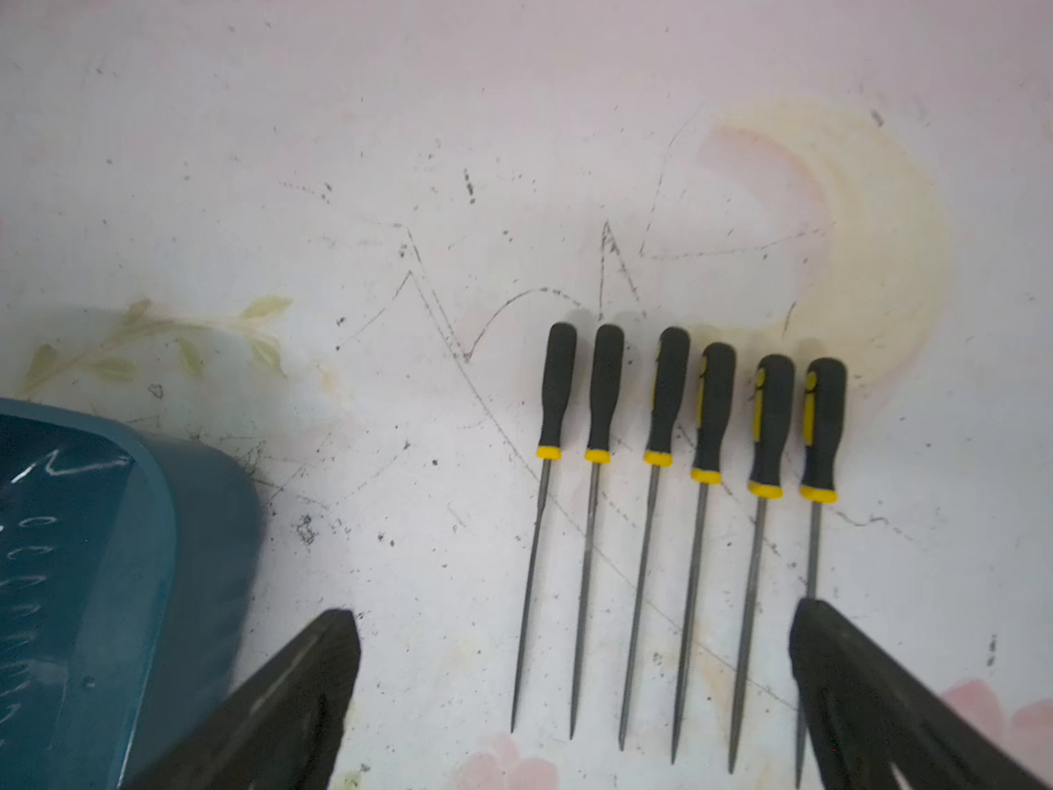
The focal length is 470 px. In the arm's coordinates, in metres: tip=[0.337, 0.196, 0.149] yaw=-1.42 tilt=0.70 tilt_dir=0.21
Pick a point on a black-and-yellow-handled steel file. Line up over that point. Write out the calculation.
Black-and-yellow-handled steel file: at (560, 358)
Spot straight below the gripper: (584, 547)
Gap right in the image: about -0.012 m
Gap up in the image: about 0.083 m
Image right, in the arm's axes = (cos(yaw), sin(yaw)) = (cos(-1.42), sin(-1.42)) = (0.150, -0.989)
Image up, in the arm's axes = (-sin(yaw), cos(yaw)) = (0.989, 0.150)
Move = gap right * image right + gap up * image up = -0.012 * (0.150, -0.989) + 0.083 * (0.989, 0.150) = (0.080, 0.024) m
Goal = tip + move = (0.337, 0.196) + (0.080, 0.024) = (0.417, 0.220) m
Distance to move = sqrt(0.080^2 + 0.024^2) = 0.084 m
Lined up before the move (within 0.02 m)? 0.084 >= 0.02, so no
